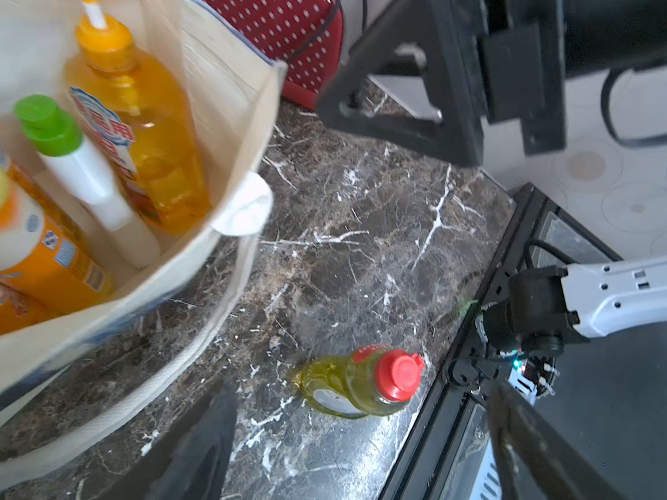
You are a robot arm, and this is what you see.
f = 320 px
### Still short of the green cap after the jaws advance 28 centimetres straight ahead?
No.

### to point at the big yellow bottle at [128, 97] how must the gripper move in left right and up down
About 18.0 centimetres left and 5.6 centimetres up.

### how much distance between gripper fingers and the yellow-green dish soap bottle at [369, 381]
approx 14.0 centimetres

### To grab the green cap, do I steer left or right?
Going by the photo, left.

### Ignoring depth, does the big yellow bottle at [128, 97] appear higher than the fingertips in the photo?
Yes.

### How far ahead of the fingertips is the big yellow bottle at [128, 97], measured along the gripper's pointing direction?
It's 19.5 centimetres.

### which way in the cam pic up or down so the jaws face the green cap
Shift up.

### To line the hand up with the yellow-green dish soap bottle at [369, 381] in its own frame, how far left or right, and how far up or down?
Go 0.6 centimetres right and 10.9 centimetres down.

